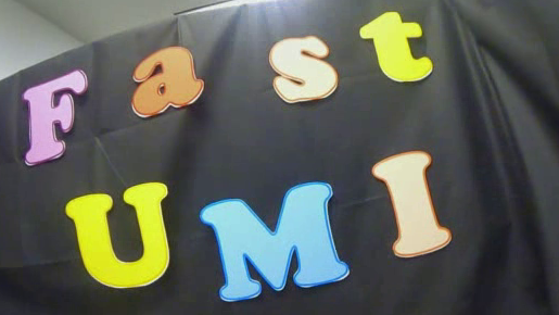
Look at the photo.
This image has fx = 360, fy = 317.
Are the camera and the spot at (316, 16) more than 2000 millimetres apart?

Nope.

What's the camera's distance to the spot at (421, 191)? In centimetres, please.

That's 89.4 centimetres.

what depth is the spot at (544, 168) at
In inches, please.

28.8 inches or so.

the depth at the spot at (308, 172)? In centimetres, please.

Approximately 92.6 centimetres.

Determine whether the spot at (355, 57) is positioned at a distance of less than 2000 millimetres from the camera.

Yep.

